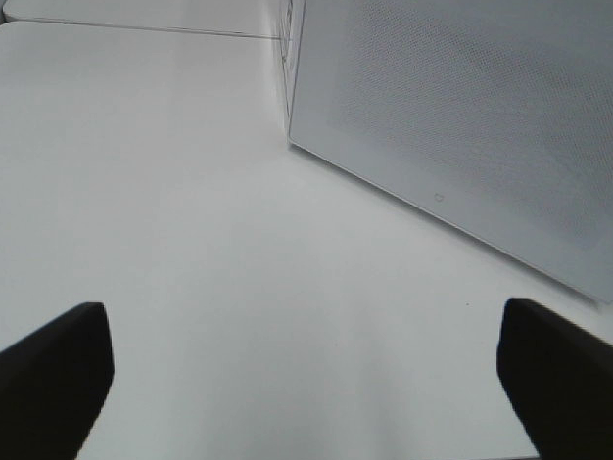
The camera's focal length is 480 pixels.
The estimated depth of the point at (262,19) from the camera is 0.727 m.
Between the point at (270,128) and the point at (131,56), the distance is 0.222 m.
The point at (80,110) and the point at (593,12) are 0.499 m apart.
Of the point at (103,290) and the point at (221,102), the camera is farther from the point at (221,102).
In terms of distance to the camera, between the point at (593,12) and the point at (131,56) the larger belongs to the point at (131,56).
The point at (270,128) appears at a camera distance of 0.564 m.
The z-distance from the camera to the point at (80,110) is 0.545 m.
